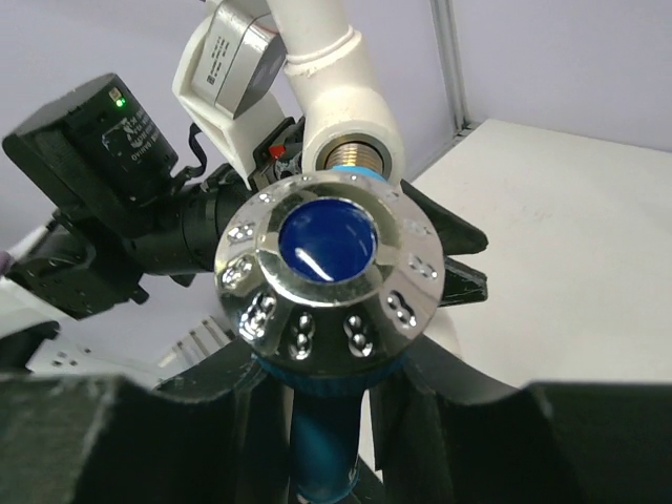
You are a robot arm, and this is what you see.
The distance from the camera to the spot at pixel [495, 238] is 68.3 centimeters.
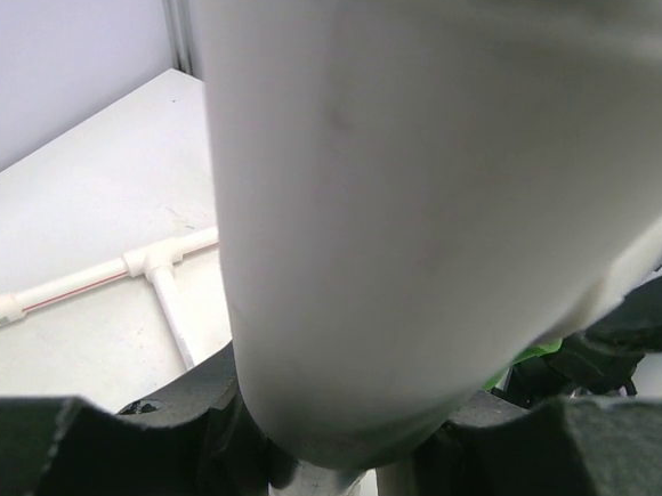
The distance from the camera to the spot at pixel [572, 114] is 4.3 centimeters.
